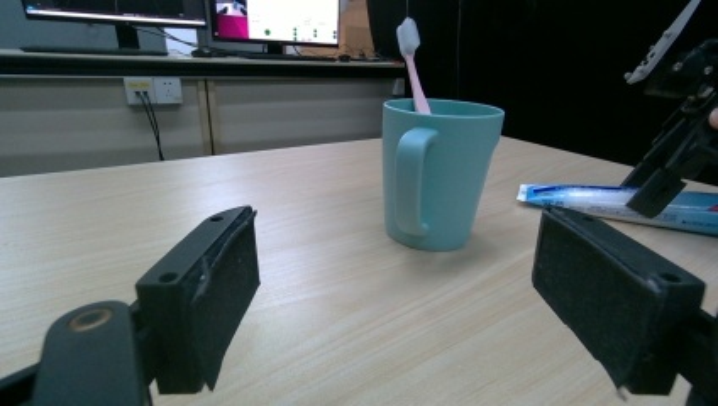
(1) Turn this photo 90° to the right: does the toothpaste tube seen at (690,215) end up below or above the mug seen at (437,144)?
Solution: below
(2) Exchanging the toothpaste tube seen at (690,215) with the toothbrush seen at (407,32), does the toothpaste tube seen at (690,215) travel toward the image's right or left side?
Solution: left
